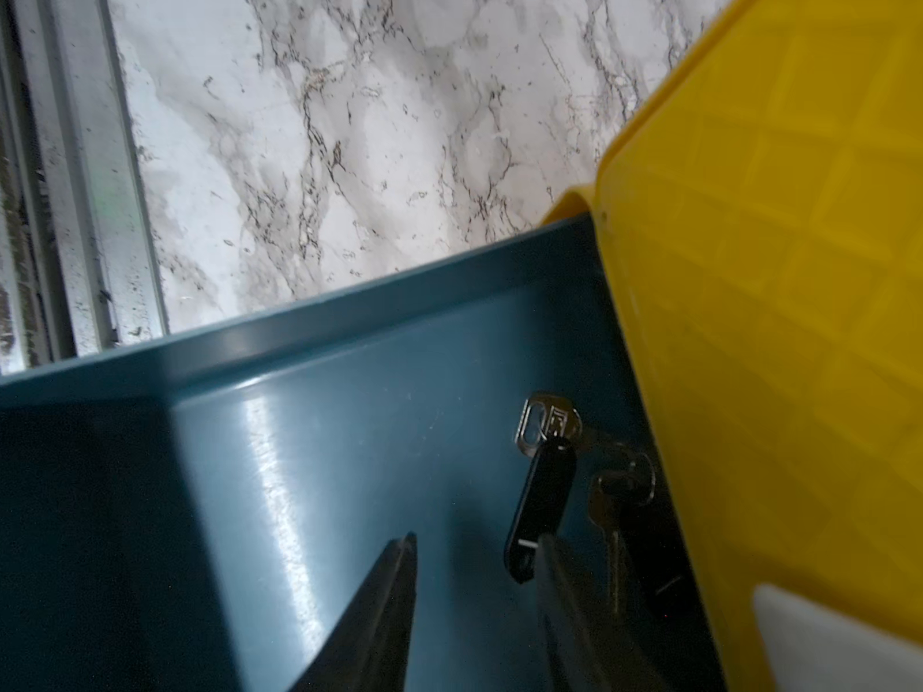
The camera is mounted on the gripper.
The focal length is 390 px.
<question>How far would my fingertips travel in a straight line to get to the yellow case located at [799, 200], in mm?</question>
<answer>around 93 millimeters</answer>
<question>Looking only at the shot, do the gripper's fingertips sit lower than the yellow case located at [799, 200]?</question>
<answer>yes</answer>
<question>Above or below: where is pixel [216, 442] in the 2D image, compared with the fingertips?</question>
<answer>above</answer>
